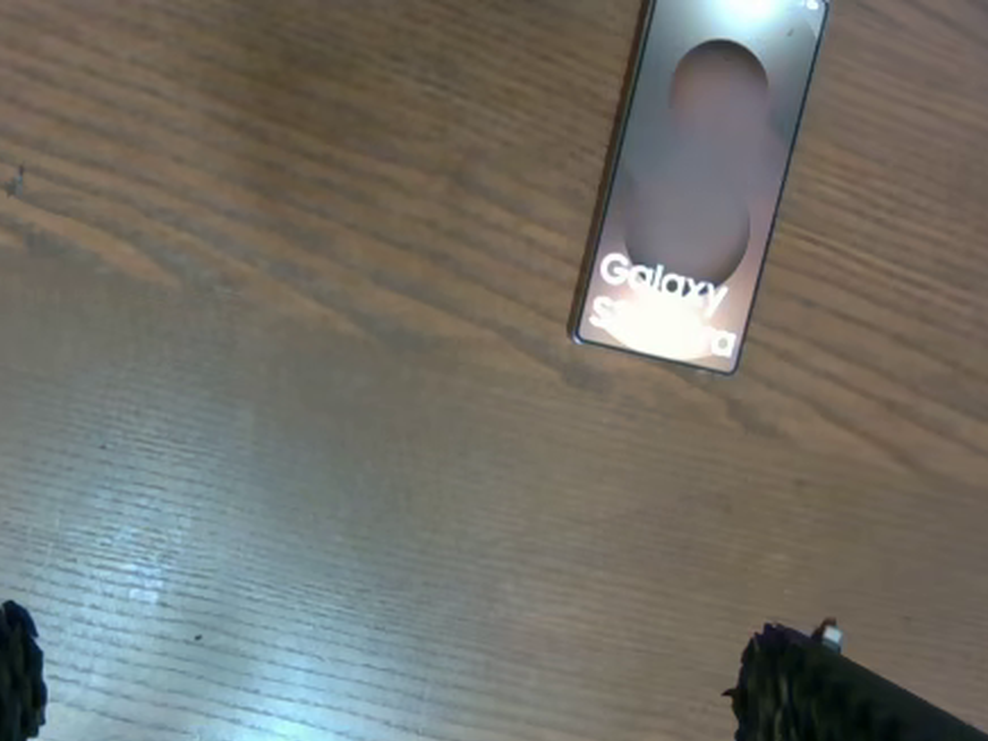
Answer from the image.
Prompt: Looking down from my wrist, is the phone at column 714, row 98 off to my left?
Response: Nope.

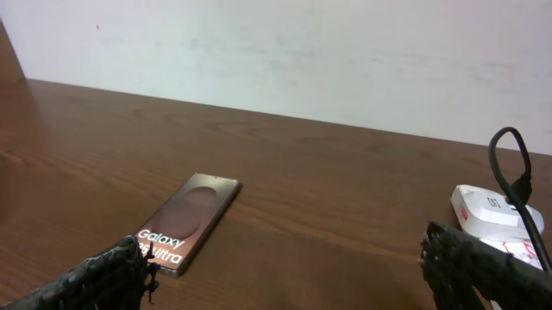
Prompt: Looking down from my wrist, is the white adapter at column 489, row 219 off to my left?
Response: Nope.

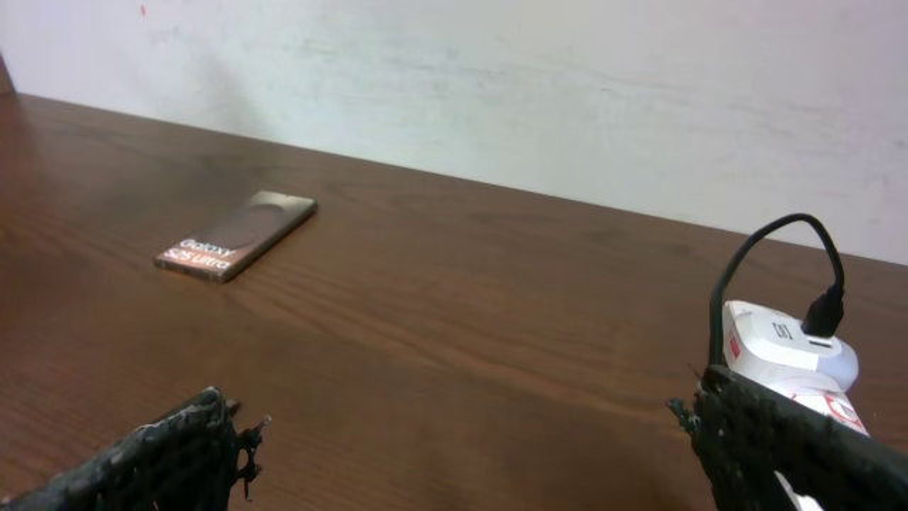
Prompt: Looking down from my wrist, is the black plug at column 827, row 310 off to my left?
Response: Nope.

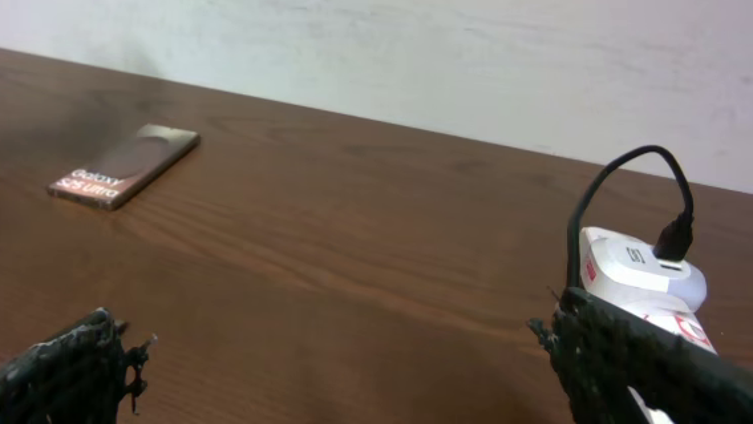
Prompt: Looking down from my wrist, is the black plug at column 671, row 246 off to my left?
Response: Nope.

